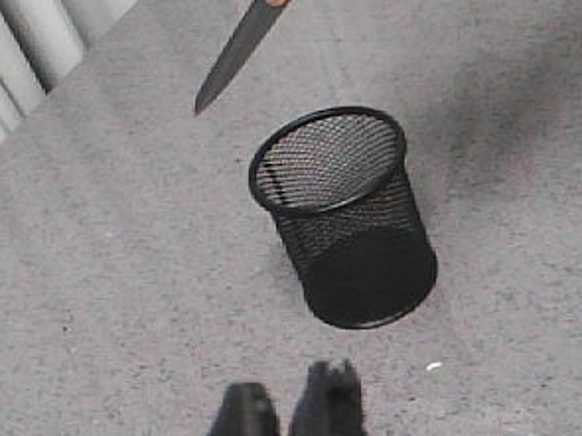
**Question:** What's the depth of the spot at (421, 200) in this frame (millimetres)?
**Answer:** 624 mm

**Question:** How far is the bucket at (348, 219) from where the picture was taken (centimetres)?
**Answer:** 50.5 cm

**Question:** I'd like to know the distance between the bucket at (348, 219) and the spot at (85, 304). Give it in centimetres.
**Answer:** 22.4 cm

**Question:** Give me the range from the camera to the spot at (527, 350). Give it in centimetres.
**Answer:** 51.1 cm

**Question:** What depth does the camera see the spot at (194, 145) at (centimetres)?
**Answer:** 74.8 cm

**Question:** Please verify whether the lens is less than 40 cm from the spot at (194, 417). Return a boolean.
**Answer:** False

